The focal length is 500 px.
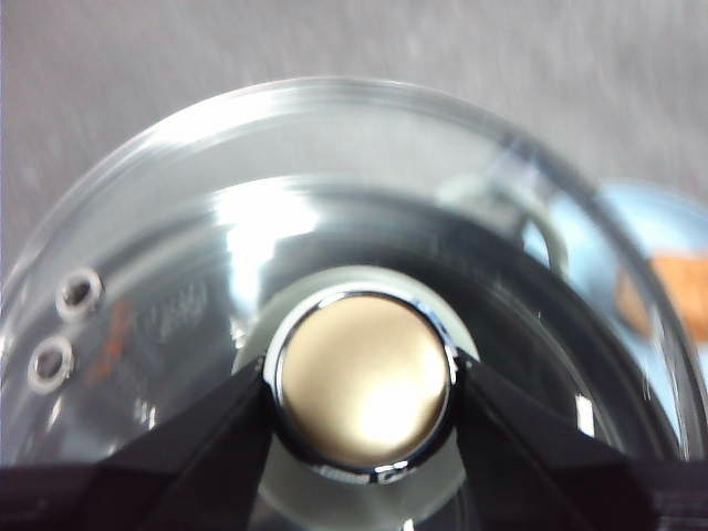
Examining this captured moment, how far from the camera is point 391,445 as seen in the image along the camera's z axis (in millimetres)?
103

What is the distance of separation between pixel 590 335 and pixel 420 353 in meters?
0.086

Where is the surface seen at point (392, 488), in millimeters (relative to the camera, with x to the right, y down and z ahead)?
(7, 52, 119)

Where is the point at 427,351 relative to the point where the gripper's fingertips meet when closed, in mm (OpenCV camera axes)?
(13, -11, -13)

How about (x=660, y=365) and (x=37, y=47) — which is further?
(x=37, y=47)

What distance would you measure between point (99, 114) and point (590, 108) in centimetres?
41.5

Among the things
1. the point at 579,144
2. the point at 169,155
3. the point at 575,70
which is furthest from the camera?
the point at 575,70

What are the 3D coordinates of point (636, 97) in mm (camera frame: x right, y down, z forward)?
(248, -153, 457)

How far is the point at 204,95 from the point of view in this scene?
1.387 ft

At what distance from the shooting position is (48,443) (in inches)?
6.27

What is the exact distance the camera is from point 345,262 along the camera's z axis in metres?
0.178

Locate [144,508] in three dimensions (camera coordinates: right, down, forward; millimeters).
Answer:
(-31, 34, 71)

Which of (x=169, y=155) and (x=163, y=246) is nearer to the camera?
(x=163, y=246)

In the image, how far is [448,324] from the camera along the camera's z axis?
127 millimetres

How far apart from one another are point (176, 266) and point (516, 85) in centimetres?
38.4

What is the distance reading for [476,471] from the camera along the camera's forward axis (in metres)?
0.116

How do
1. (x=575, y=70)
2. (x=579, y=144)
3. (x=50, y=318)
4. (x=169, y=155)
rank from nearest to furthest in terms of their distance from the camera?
1. (x=50, y=318)
2. (x=169, y=155)
3. (x=579, y=144)
4. (x=575, y=70)

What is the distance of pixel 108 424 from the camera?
0.538 ft

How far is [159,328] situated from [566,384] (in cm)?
13.8

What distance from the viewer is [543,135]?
43.1 centimetres

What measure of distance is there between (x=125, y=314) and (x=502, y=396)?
0.128m

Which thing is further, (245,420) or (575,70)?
(575,70)

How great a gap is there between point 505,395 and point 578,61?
46.5cm

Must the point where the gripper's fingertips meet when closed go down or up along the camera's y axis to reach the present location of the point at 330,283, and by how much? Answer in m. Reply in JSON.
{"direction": "up", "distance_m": 0.025}

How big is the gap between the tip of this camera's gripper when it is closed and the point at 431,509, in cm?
3.4

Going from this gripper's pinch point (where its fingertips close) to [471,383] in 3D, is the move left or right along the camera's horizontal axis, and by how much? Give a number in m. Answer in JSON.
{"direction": "right", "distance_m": 0.023}

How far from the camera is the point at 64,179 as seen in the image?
37.5cm
